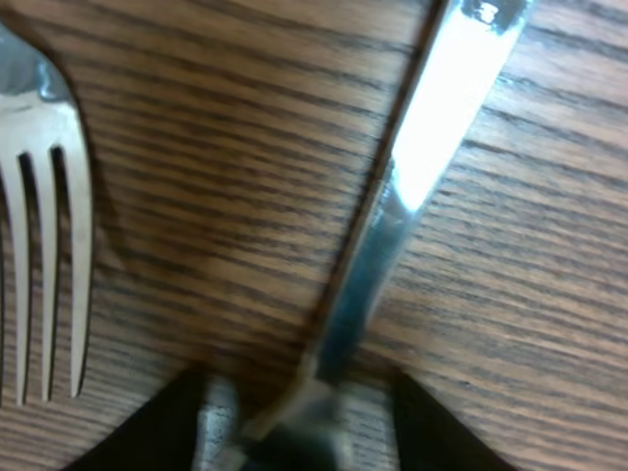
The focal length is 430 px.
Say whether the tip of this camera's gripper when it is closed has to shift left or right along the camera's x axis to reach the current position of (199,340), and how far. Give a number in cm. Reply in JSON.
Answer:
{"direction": "left", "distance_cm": 2.1}

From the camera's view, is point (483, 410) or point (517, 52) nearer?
point (517, 52)

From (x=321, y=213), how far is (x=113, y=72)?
4.7 centimetres

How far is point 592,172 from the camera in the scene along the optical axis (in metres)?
0.085

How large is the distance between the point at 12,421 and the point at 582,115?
14.0cm

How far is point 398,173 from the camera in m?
0.083

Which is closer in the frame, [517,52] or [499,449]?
[517,52]

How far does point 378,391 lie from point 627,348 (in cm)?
5.6

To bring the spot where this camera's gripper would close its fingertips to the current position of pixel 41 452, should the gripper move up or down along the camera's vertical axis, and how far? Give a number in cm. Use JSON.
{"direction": "down", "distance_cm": 1.8}

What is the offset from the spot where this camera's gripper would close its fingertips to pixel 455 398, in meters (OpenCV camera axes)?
(0.037, 0.003, 0.003)

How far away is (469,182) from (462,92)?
0.017 metres

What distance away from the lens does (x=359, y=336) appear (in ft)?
0.305

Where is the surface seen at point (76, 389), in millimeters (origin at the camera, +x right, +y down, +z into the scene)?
(-54, 35, 94)

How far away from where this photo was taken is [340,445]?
0.315 ft

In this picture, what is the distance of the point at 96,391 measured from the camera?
0.095 m

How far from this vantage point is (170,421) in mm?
71

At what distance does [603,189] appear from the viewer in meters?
0.086

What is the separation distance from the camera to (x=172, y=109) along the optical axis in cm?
7.9

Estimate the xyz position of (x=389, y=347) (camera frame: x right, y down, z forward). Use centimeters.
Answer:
(1.6, 2.5, 9.4)

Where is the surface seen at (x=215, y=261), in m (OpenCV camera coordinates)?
(-0.021, 0.005, 0.087)

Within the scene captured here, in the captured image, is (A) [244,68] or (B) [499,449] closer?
(A) [244,68]

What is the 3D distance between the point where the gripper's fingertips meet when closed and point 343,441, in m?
0.018

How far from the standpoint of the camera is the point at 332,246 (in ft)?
0.286

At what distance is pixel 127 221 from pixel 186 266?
15 mm

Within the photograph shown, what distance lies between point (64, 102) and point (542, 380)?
115 millimetres
